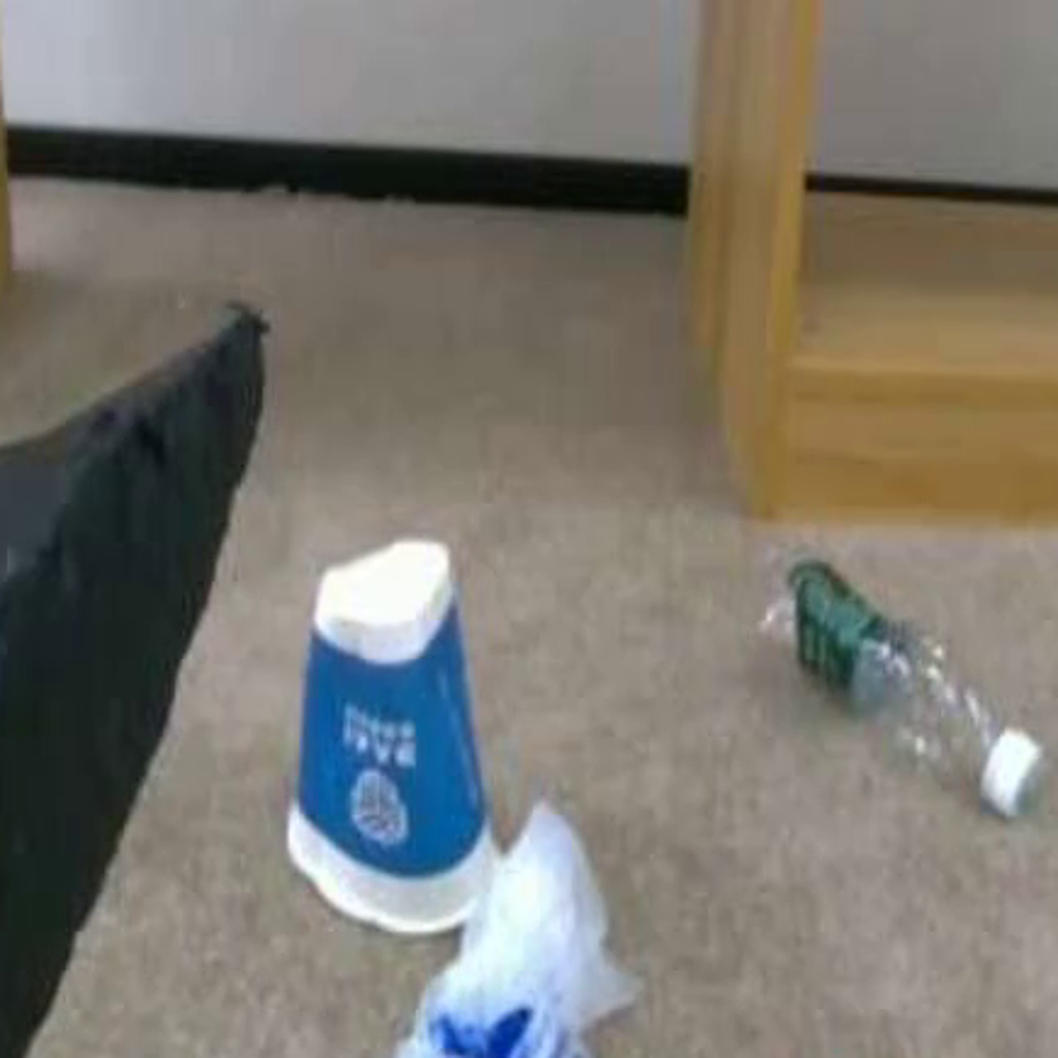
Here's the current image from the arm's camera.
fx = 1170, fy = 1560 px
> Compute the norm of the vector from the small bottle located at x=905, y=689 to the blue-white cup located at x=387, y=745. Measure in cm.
28.7 cm
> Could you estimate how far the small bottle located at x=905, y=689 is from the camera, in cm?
63.7 cm
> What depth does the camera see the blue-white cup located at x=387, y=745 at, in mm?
501 mm
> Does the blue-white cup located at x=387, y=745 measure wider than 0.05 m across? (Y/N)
Y
